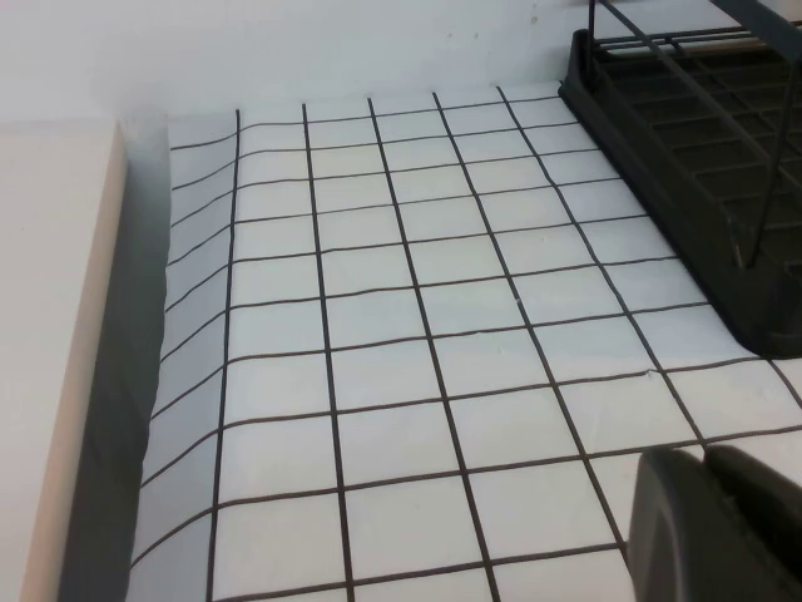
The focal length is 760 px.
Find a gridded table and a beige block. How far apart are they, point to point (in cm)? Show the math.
Gridded table: at (401, 326), depth ≈ 40.8 cm
Beige block: at (50, 353), depth ≈ 39.7 cm
Offset in the image plane ≈ 18.1 cm
Depth offset = 40.8 - 39.7 = 1.1 cm
Total distance = sqrt(offset in the image plane^2 + depth offset^2) = sqrt(18.1^2 + 1.1^2) = 18.1 cm
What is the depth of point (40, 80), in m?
0.55
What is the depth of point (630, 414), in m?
0.36
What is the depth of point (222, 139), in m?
0.57
